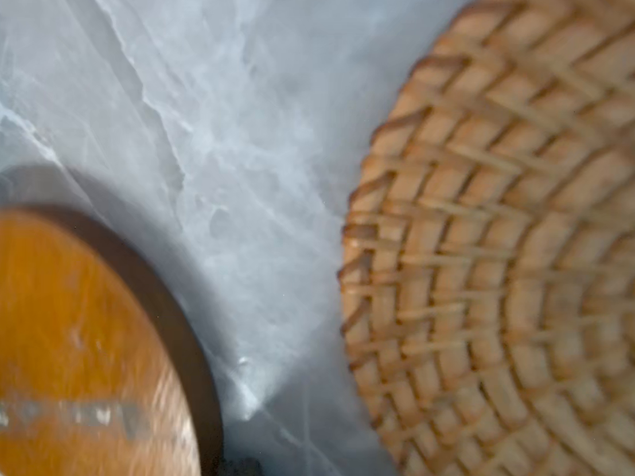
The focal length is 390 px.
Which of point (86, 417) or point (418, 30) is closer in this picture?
point (418, 30)

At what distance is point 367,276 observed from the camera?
0.07 metres

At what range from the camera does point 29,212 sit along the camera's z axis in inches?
3.28

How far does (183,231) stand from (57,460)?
0.07 metres

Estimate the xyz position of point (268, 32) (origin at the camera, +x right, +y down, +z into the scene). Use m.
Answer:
(-0.010, -0.035, 0.072)

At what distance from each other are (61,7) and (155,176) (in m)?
0.04

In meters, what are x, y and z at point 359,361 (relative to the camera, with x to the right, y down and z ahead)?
(0.007, 0.021, 0.072)

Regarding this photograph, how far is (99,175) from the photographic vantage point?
0.288 ft

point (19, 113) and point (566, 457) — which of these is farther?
point (19, 113)

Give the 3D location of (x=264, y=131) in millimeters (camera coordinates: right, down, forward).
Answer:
(-11, -19, 75)

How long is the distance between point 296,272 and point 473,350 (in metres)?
0.03

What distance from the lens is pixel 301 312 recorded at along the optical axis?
0.08m

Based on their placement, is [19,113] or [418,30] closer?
[418,30]

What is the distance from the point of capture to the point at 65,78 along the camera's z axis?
86 millimetres

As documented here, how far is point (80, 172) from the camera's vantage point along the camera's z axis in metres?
0.09

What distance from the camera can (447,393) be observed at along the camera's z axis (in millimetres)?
69

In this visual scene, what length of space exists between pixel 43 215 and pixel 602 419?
0.11m

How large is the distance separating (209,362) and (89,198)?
0.05m

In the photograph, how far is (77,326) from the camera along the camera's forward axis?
0.08 metres

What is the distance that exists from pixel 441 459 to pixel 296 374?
0.098 feet

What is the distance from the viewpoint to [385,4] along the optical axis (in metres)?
0.07
